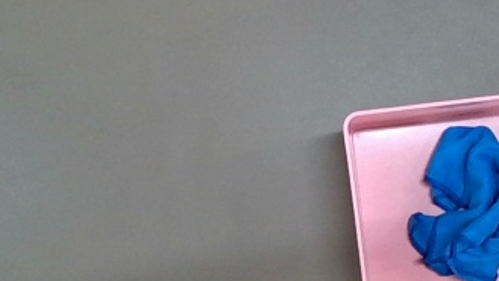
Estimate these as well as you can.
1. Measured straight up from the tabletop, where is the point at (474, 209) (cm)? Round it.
4 centimeters.
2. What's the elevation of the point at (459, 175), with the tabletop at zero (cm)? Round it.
2 centimeters.
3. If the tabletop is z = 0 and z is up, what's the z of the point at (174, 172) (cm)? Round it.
0 centimeters.
